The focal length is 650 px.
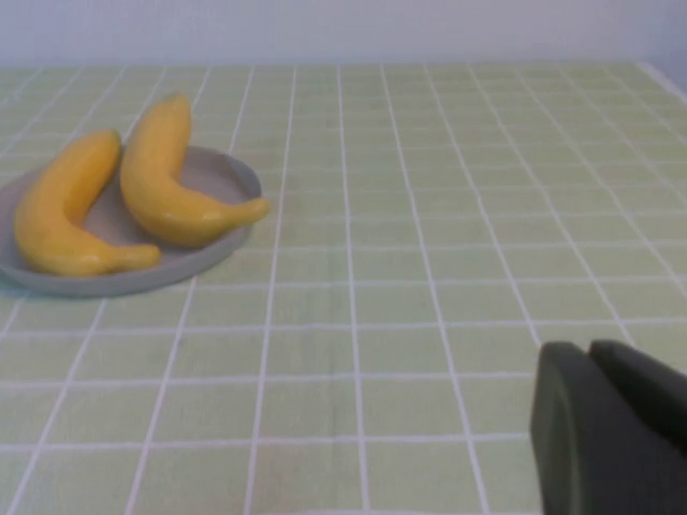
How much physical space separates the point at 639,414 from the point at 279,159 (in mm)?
493

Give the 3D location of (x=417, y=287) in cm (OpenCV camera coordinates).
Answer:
(4.7, 1.0, 40.4)

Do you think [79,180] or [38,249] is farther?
[79,180]

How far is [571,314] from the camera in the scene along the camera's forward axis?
14.93 inches

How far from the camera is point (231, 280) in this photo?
0.41m

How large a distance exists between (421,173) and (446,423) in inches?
10.55

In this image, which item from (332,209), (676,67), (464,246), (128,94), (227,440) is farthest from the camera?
(676,67)

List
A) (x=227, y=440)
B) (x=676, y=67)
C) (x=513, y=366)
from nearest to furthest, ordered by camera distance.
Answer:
(x=227, y=440), (x=513, y=366), (x=676, y=67)

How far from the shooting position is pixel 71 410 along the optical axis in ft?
1.06

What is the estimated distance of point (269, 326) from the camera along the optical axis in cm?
37.4

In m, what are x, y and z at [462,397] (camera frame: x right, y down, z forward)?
(0.060, 0.063, 0.327)

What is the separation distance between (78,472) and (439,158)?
37.9cm

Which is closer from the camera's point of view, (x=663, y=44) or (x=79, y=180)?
(x=79, y=180)

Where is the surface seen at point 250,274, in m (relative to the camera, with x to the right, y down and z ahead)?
(-0.058, 0.002, 0.418)

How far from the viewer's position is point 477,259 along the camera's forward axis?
0.43 m

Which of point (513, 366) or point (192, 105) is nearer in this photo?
point (513, 366)

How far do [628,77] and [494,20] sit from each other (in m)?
0.16

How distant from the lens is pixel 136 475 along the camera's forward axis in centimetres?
29.1

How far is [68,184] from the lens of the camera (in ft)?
1.46

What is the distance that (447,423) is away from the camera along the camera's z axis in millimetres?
313

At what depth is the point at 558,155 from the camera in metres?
0.55

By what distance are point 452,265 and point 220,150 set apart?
0.836 feet

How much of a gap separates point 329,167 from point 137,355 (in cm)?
25.1
